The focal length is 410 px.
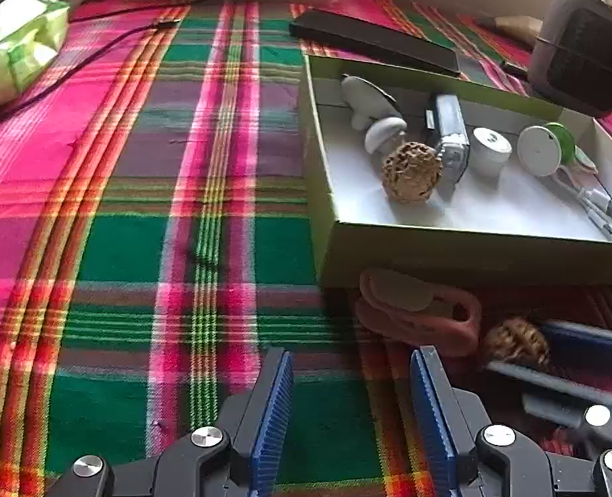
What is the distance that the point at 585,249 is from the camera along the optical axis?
0.15m

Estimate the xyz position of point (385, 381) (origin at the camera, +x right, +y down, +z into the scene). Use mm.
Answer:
(28, 48, 139)

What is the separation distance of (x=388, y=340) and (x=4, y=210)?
19.2 cm

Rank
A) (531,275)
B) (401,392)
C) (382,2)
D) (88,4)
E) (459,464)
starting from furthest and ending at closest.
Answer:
(382,2) > (88,4) > (531,275) > (401,392) > (459,464)

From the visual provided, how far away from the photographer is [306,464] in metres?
0.12

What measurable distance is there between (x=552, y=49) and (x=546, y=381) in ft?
1.19

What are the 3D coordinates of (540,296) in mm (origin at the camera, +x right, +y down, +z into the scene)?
(113, 23, 173)

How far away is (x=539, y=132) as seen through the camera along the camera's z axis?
8.89 inches

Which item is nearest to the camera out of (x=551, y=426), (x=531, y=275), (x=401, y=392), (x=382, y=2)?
(x=551, y=426)

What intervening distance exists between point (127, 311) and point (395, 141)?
153mm

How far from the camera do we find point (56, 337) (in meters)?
0.13

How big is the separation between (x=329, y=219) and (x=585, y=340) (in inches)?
4.23

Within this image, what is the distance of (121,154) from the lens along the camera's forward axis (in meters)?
0.20

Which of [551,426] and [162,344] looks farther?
[162,344]

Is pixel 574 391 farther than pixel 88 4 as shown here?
No

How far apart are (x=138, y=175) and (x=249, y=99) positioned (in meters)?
0.10

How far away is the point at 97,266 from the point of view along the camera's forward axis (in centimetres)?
15.3

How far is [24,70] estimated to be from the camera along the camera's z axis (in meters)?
0.21

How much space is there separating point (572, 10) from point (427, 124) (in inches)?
10.00

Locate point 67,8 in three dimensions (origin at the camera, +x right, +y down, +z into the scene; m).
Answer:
(-0.213, -0.205, 0.263)

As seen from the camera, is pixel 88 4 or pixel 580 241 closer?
pixel 580 241

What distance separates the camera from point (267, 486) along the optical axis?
0.08 metres

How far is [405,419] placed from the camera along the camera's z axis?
0.424ft
